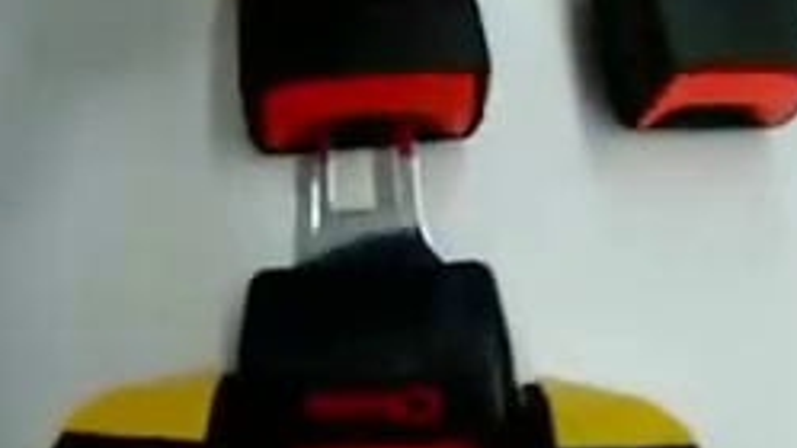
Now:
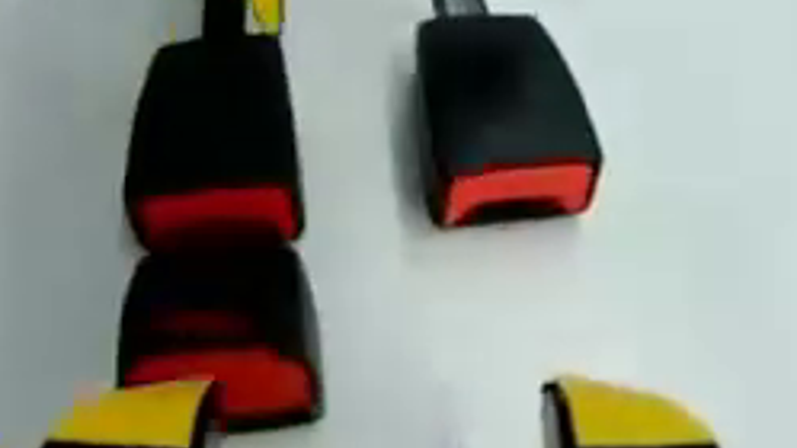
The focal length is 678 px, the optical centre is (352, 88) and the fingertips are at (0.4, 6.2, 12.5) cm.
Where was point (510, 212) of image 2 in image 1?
[709, 119]
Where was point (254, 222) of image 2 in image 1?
[414, 115]
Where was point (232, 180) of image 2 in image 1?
[383, 62]
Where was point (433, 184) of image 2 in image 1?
[631, 77]
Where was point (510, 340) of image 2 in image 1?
[700, 277]
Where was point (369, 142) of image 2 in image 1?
[538, 14]
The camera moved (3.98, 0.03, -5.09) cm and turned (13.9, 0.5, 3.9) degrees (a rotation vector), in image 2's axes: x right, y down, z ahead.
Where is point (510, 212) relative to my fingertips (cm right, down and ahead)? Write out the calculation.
In image 1: (709, 119)
Lens distortion: too large to triangulate
Depth by eye ≈ 19.4 cm
Right of the camera ≈ 4.7 cm
Down from the camera ≈ 3.7 cm
From the fingertips = (right, down, depth) - fingertips = (4.7, 3.7, 19.4) - (0.4, 6.2, 12.5) = (4.3, -2.5, 6.9) cm
Would the fingertips close on that exact spot? no
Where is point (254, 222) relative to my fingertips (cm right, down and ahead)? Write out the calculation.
In image 1: (414, 115)
Lens distortion: small
Without the rotation = (414, 115) rotated by (-13.9, -0.5, -3.9) degrees = (418, 280)
Shift in x = 418 - 254 = 164 px
Pixels from centre = 418 - 352 = 66 px
Depth = (focal length × move right - pixels from centre × move ahead) / shift = (678 × 3.98 - 66 × (-5.09)) / 164 = (2698.44 - (-335.94)) / 164 = 3034.38 / 164 = 18.5 cm
Right of the camera = (x - centre x) × depth / focal length = (254 - 352) × 18.5 / 678 = -2.7 cm
Down from the camera = (y - centre y) × depth / focal length = (222 - 88) × 18.5 / 678 = 3.7 cm
From the fingertips = (right, down, depth) - fingertips = (-2.7, 3.7, 18.5) - (0.4, 6.2, 12.5) = (-3.1, -2.5, 6.0) cm
Would the fingertips close on that exact spot? no
